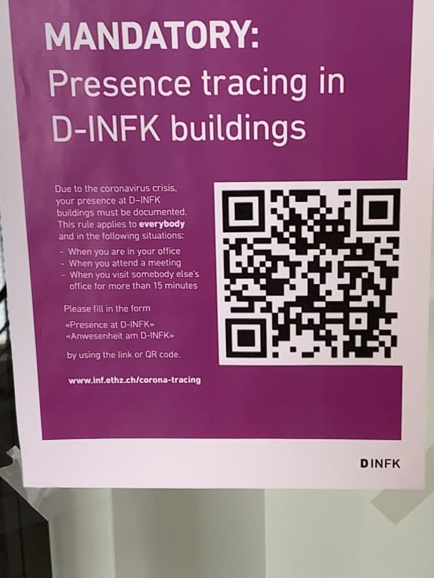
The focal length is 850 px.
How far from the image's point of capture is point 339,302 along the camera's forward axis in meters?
0.42

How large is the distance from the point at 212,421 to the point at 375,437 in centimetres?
8

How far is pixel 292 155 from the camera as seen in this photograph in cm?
40

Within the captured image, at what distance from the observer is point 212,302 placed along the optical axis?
0.43m

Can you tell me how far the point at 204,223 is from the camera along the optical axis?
414mm

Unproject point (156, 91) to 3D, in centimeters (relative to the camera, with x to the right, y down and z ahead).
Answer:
(-3, -9, 40)

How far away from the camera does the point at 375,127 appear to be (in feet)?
1.29

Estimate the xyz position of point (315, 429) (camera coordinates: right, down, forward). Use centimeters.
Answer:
(5, 7, 45)

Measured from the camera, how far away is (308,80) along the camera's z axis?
1.28ft

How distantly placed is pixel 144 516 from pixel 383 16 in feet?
2.41

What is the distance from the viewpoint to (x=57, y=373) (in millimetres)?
445

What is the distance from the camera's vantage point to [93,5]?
0.39 m

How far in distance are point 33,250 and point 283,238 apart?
0.12 m

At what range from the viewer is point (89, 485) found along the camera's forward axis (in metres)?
0.47

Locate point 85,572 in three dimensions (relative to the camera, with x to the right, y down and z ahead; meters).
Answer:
(-0.15, 0.32, 0.98)
